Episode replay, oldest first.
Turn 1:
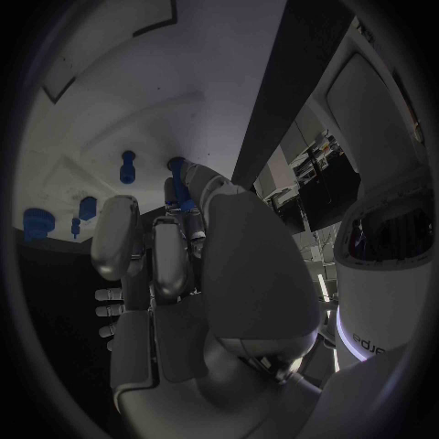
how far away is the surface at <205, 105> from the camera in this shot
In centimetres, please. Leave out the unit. 8.2
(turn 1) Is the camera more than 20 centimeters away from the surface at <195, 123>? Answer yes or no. no
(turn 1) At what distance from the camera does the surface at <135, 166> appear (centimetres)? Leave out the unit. 10.3
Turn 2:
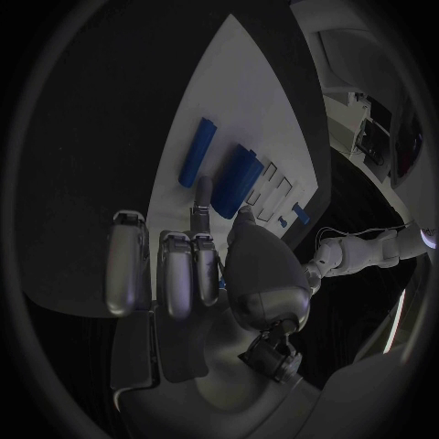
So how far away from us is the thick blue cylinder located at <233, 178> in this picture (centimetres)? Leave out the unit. 11.3
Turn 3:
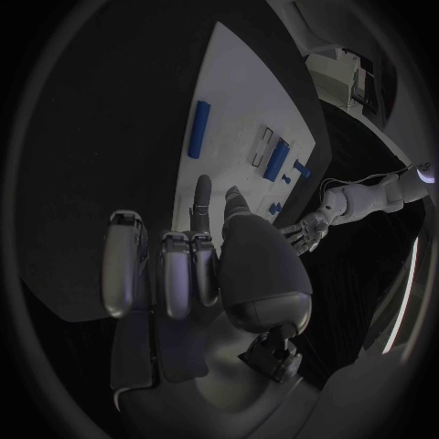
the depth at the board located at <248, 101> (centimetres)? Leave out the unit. 13.4
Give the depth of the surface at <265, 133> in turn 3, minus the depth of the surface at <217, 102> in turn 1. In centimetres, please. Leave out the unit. 8.0
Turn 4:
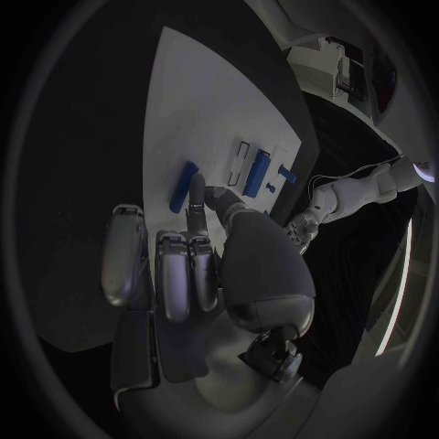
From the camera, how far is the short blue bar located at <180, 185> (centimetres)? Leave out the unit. 13.4
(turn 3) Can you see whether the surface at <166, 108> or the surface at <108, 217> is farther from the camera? surface at <108, 217>
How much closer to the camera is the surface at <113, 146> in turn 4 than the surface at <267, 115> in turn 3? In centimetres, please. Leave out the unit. 8.2
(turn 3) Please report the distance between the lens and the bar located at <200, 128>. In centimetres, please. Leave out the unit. 11.3
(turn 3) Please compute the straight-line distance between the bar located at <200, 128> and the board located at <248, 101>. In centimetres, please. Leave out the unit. 8.1
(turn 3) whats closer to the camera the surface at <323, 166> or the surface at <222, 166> surface at <222, 166>
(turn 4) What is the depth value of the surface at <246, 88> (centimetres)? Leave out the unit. 11.8
